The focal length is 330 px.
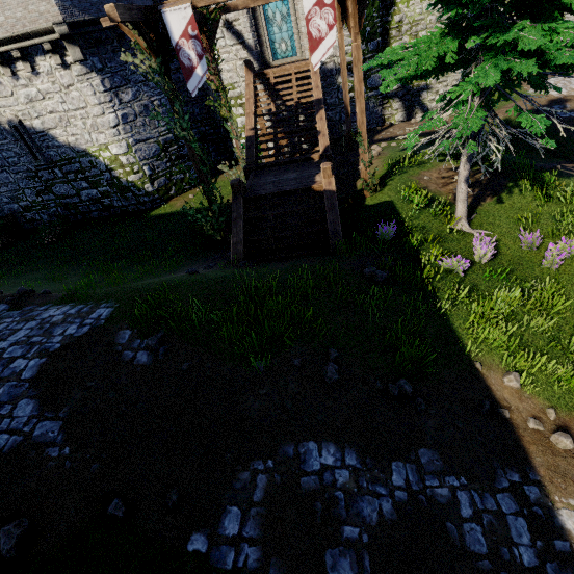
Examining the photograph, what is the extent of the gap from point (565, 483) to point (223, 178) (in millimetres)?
20254

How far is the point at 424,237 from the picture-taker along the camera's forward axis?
9.78 meters

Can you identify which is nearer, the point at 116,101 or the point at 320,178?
the point at 320,178

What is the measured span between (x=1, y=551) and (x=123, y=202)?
18.0m

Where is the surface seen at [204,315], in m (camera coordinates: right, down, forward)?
(-1.63, 0.56, 6.73)

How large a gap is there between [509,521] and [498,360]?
2.76 metres

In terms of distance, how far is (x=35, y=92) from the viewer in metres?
15.8

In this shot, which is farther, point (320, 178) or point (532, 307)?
point (320, 178)

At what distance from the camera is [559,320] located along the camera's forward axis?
280 inches

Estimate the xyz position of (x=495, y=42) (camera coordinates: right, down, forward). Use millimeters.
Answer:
(4441, -5210, 6719)

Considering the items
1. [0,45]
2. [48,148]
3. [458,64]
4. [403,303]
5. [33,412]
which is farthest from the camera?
[48,148]

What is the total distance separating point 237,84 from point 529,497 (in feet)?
68.5

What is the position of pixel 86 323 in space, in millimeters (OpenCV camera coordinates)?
(-3958, 720, 6833)

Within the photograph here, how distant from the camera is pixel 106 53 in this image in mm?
15068

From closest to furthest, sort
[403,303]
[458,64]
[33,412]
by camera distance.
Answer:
[33,412] < [403,303] < [458,64]

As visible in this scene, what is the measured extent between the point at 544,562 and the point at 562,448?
5.89 ft

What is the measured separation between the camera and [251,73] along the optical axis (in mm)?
15078

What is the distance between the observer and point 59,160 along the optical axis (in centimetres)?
1780

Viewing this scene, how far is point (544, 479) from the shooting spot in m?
5.06

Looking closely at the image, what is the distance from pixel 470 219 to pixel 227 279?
7.90m

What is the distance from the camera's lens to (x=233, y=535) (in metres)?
4.30

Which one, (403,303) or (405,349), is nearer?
(405,349)

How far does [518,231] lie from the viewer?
9.58 m
